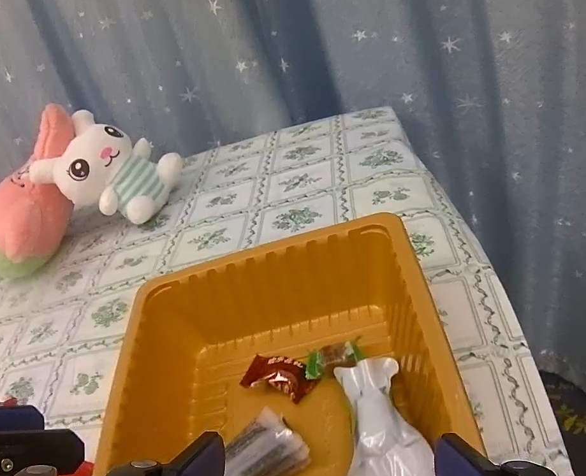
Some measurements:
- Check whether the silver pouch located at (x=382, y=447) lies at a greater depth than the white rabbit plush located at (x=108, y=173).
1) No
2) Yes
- 1
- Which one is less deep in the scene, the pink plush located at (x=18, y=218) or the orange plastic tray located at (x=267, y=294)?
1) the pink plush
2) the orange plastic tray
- 2
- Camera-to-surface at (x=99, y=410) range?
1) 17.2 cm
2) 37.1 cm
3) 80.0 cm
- 2
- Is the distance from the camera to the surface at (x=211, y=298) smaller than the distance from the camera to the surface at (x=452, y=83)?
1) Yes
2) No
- 1
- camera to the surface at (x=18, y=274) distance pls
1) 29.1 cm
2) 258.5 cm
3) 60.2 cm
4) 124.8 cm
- 3
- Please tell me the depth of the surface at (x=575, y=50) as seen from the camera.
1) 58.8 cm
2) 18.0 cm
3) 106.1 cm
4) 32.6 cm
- 1
